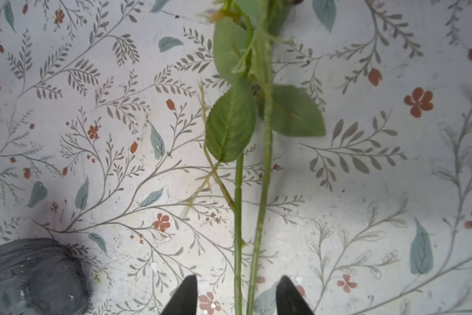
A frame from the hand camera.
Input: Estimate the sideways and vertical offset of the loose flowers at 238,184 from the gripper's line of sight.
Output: Jog 3 millimetres right and 8 millimetres up.
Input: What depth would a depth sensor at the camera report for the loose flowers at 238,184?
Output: Roughly 158 millimetres.
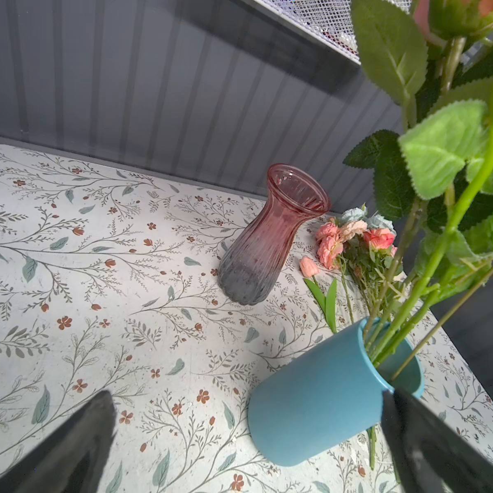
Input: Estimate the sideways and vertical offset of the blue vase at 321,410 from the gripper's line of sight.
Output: Jog 70 millimetres right and 161 millimetres down.
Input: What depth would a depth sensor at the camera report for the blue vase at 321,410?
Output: Roughly 264 millimetres.
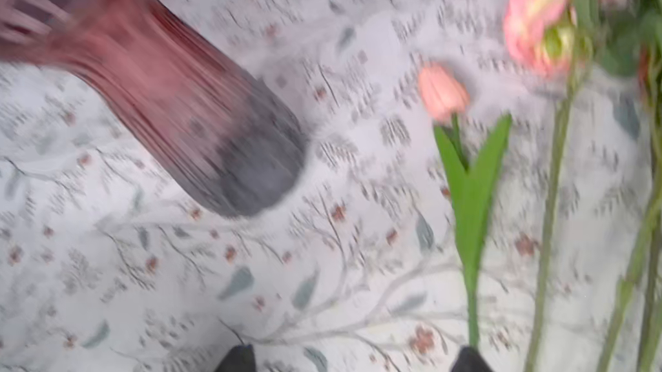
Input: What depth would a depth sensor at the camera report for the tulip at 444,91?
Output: Roughly 329 millimetres.
